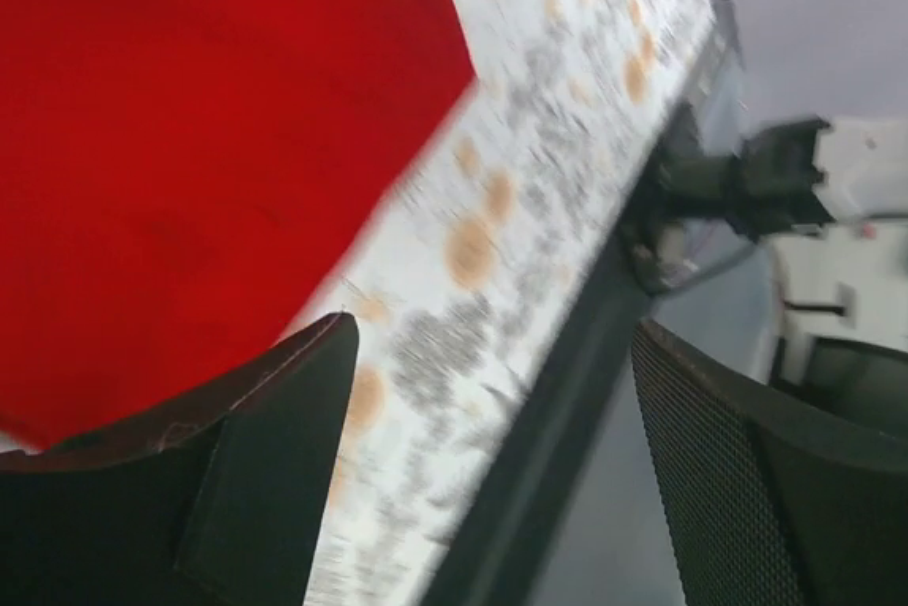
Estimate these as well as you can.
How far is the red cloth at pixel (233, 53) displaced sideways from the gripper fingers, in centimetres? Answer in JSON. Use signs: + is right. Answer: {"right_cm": -8.5}
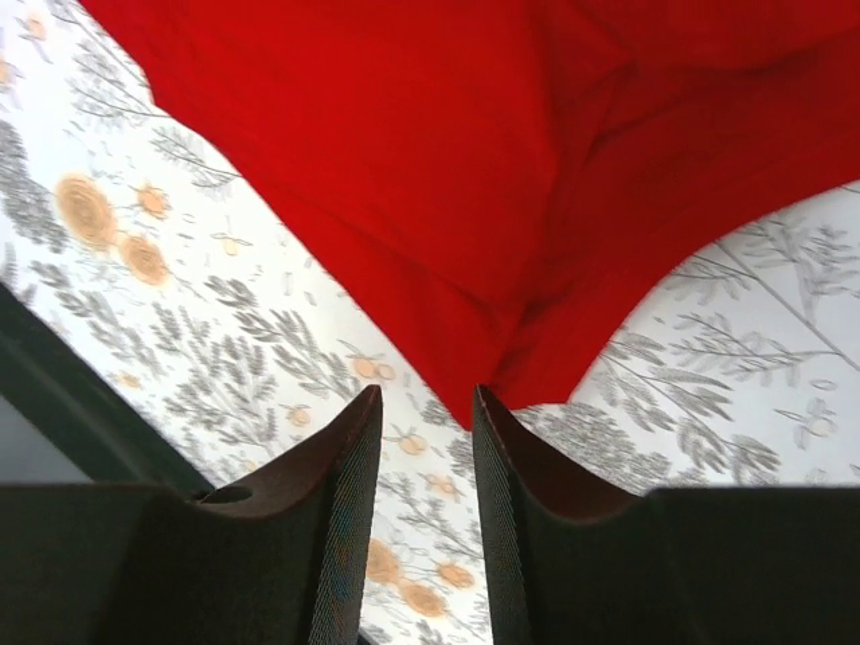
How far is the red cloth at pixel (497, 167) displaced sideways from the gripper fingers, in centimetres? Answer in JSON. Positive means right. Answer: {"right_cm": 2.3}
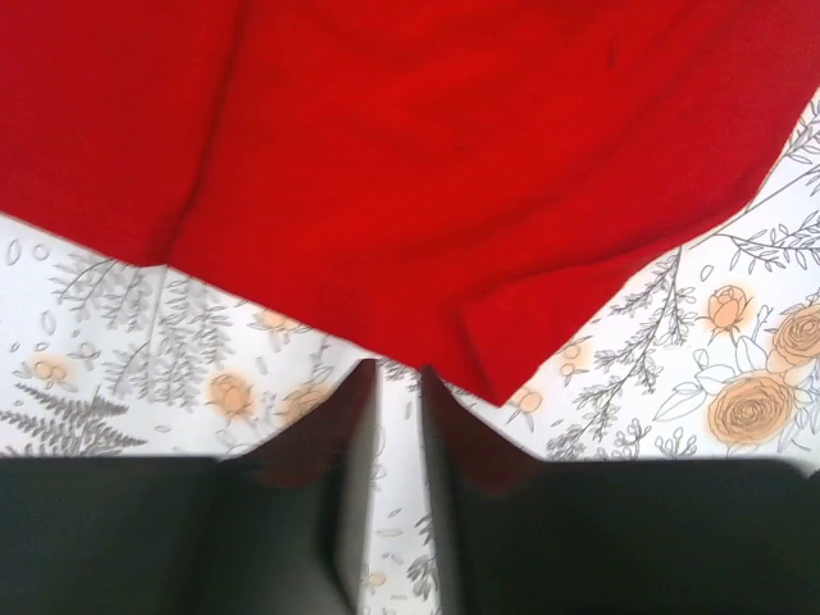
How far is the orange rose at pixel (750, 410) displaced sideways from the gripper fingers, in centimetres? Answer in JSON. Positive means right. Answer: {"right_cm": 16.4}
